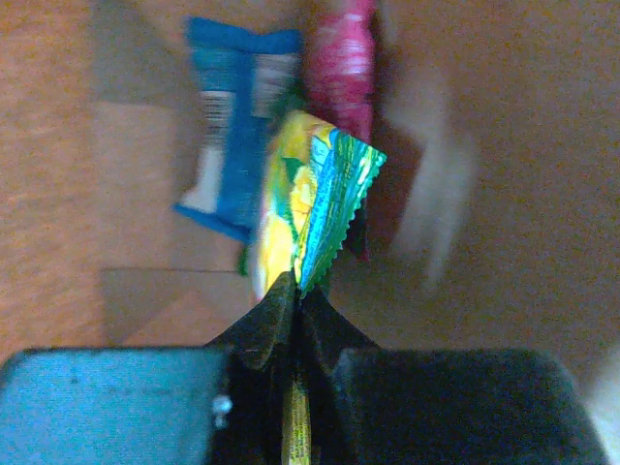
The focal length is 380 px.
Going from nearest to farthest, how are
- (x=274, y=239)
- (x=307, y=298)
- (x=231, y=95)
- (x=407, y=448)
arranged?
(x=407, y=448) < (x=307, y=298) < (x=274, y=239) < (x=231, y=95)

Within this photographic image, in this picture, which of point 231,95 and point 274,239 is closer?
point 274,239

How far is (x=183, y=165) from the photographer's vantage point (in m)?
0.219

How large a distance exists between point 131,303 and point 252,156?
4.79 inches

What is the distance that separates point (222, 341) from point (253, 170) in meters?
0.133

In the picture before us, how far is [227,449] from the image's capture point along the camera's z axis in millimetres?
40

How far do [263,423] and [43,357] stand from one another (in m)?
0.033

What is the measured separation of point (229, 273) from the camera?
25.6 centimetres

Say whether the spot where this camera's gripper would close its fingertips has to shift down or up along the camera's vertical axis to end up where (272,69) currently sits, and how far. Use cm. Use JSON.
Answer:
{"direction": "up", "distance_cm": 10.1}

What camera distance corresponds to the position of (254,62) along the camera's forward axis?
191mm

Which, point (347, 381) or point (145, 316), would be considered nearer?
point (347, 381)

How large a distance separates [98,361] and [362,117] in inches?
5.98

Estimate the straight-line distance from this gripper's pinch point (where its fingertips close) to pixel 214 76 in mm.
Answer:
122

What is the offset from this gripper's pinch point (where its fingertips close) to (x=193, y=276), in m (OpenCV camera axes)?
(-0.070, 0.008, 0.099)

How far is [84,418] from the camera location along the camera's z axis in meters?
0.030

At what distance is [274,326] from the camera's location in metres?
0.091

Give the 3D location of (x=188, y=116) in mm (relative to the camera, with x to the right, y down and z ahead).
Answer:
(-64, -66, 210)

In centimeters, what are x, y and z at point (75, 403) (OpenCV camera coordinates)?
(-1.9, 1.4, 3.1)

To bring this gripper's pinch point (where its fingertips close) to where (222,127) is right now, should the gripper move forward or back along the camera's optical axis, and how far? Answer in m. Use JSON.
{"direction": "forward", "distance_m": 0.056}

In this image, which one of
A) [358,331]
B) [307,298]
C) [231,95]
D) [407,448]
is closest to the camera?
[407,448]

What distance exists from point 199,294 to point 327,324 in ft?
0.586

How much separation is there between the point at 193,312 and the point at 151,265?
4.6 cm

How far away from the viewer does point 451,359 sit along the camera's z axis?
3.3 cm

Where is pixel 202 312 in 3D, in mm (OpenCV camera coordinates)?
(-69, 53, 261)

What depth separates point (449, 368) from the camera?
3.3cm

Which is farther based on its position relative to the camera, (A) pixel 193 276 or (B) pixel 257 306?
(A) pixel 193 276

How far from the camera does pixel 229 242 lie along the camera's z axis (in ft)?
0.807
